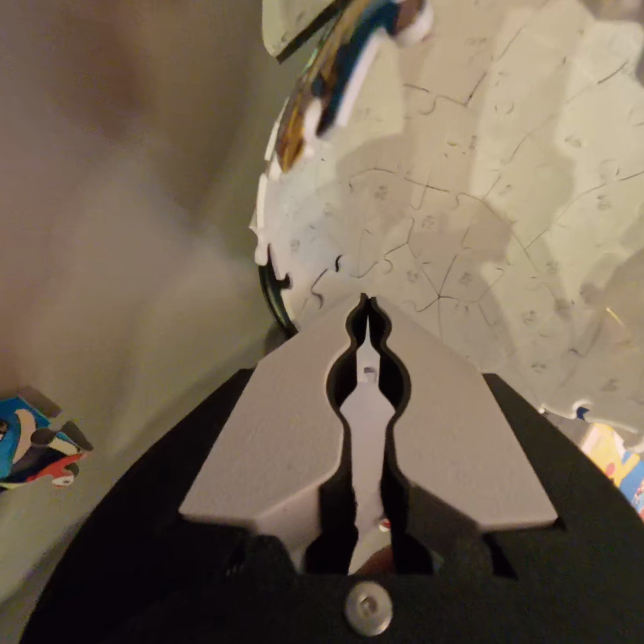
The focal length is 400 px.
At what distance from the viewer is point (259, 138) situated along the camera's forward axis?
0.471ft

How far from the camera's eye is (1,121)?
0.12 meters

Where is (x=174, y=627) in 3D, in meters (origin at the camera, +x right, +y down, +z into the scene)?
(-0.017, 0.037, 0.049)

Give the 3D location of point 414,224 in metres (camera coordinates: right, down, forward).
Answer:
(0.038, -0.038, 0.154)

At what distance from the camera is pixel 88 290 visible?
0.13m

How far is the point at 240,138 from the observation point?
0.14 metres

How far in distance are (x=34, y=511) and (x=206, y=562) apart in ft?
0.36

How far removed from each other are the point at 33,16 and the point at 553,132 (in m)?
0.15

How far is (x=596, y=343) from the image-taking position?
0.401ft

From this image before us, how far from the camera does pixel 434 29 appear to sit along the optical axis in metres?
0.10

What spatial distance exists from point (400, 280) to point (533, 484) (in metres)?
0.10

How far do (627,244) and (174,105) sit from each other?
0.15 meters

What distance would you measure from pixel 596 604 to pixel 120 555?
6.8 centimetres

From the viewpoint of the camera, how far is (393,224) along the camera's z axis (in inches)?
6.02

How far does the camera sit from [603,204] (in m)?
0.12

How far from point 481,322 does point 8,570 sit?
181mm

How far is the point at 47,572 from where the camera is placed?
0.457 ft

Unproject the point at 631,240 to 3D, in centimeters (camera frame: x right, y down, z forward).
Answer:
(10.1, -2.7, 11.8)
